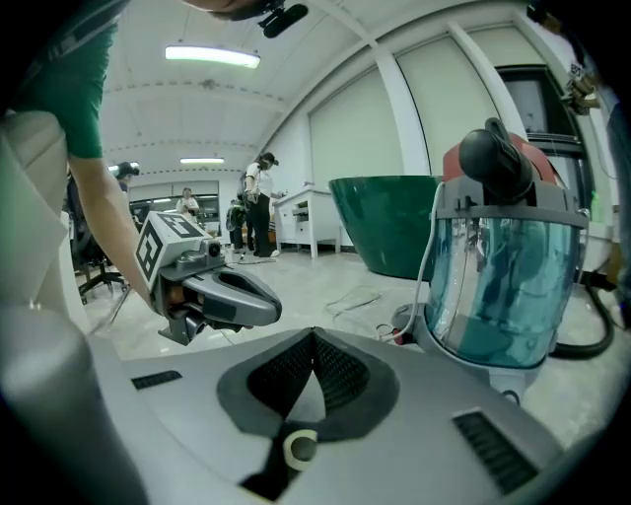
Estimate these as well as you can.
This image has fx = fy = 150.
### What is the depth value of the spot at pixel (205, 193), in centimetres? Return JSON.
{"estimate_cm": 447.1}

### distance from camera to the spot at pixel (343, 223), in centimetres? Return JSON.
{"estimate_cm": 103.0}

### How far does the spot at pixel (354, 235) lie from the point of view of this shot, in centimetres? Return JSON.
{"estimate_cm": 94.9}

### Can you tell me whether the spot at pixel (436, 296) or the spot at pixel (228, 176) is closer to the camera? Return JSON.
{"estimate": "spot at pixel (436, 296)"}

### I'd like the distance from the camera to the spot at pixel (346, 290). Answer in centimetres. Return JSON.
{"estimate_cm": 72.2}

